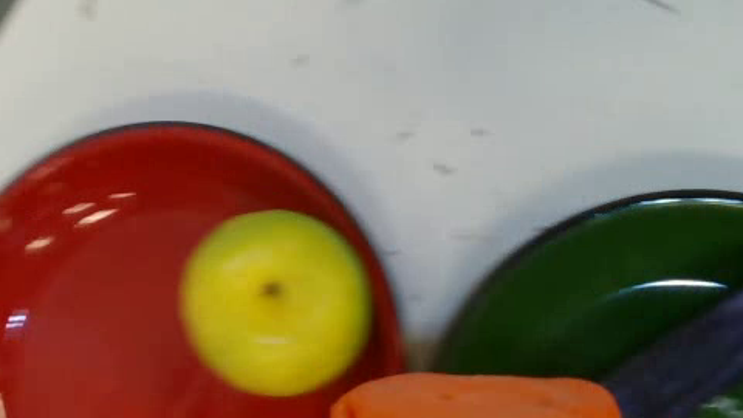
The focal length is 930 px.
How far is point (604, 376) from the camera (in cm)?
41.7
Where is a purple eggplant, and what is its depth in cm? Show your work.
Location: (717, 355)
Opposite edges: (691, 322), (733, 385)
Span in pixels = sqrt((733 - 691)^2 + (385 - 322)^2) = 76 px
Actual span: about 2.9 cm
Distance = focal length * actual span / span in pixels = 930 * 2.9 / 76 = 35.5 cm
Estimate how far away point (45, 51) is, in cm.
51.1
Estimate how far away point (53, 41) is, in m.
0.511
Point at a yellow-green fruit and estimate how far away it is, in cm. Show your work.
Location: (274, 302)
Opposite edges: (181, 304), (370, 304)
Span in pixels = 370 - 181 = 189 px
Actual span: about 8.5 cm
Distance = focal length * actual span / span in pixels = 930 * 8.5 / 189 = 41.8 cm
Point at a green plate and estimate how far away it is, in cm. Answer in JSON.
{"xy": [578, 305], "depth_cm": 42.4}
